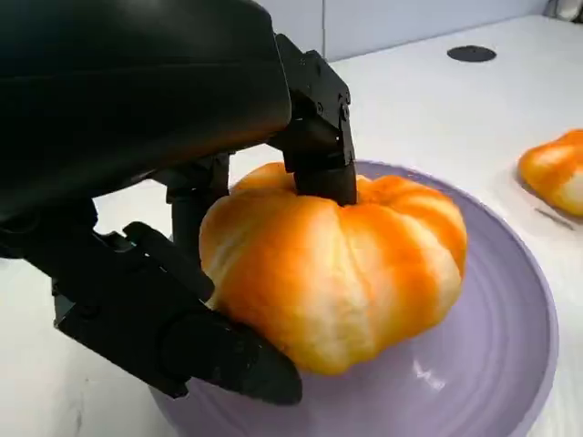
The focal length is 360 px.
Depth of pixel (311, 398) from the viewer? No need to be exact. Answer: 16 cm
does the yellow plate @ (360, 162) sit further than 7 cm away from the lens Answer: yellow plate not visible
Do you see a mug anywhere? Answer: nope
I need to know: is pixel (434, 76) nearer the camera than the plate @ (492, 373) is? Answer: nope
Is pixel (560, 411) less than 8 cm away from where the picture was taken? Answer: nope
